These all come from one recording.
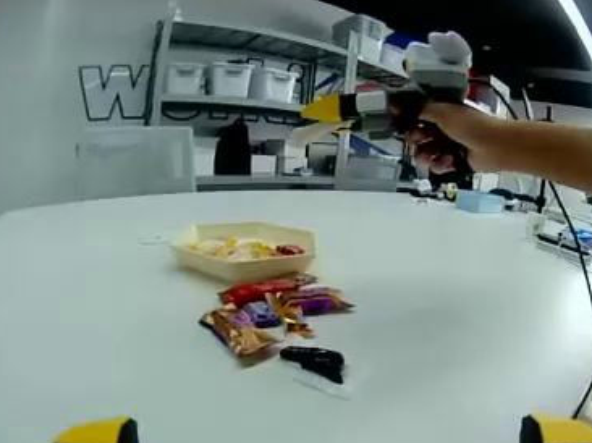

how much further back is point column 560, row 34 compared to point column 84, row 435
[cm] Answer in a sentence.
The distance from the camera to point column 560, row 34 exceeds that to point column 84, row 435 by 259.6 centimeters.
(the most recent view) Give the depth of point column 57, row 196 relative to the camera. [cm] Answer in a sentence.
The distance between the lens and point column 57, row 196 is 208.6 centimeters.
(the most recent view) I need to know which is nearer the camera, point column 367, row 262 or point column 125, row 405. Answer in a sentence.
Of point column 367, row 262 and point column 125, row 405, nearest the camera position is point column 125, row 405.
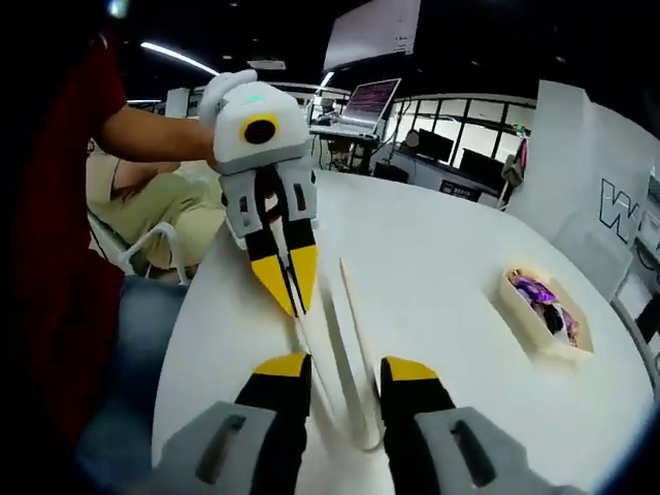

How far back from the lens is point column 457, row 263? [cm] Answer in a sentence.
Point column 457, row 263 is at a depth of 28.7 centimeters.
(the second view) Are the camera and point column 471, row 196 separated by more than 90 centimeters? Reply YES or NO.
YES
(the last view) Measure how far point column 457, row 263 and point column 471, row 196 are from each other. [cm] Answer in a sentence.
The distance from point column 457, row 263 to point column 471, row 196 is 218.7 centimeters.
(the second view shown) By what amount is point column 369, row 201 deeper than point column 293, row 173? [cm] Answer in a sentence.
Seen from the camera, point column 369, row 201 lies further off than point column 293, row 173 by about 26.3 centimeters.
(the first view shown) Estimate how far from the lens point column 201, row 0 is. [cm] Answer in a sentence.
The photo places point column 201, row 0 at a depth of 234.3 centimeters.
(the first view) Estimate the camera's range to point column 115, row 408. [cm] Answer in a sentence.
Point column 115, row 408 sits 17.5 centimeters from the camera.
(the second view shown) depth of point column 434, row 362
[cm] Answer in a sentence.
As far as I can tell, point column 434, row 362 is 14.4 centimeters from the camera.
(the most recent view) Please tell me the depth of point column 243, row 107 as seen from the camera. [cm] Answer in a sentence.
Looking through the camera, point column 243, row 107 is about 10.8 centimeters away.
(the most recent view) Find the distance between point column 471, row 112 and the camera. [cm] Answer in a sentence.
The camera is separated from point column 471, row 112 by 279.4 centimeters.
